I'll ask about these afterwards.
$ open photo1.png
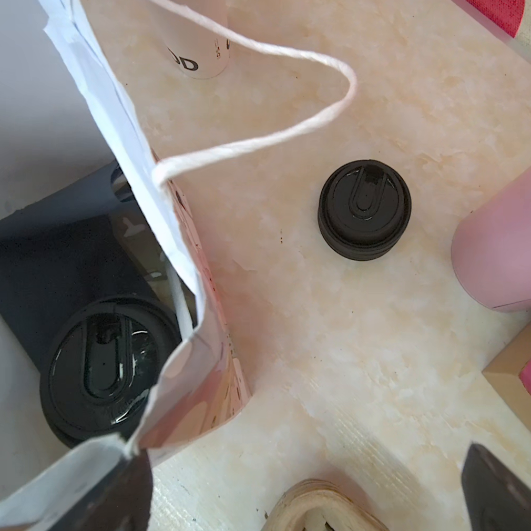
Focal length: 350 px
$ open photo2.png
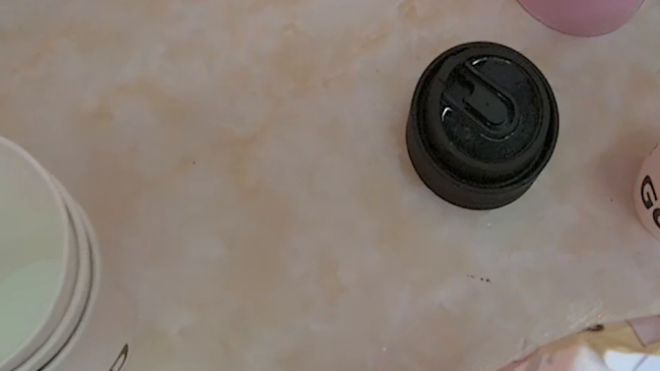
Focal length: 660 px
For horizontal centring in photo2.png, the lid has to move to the left.
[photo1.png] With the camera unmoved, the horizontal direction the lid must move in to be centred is left.
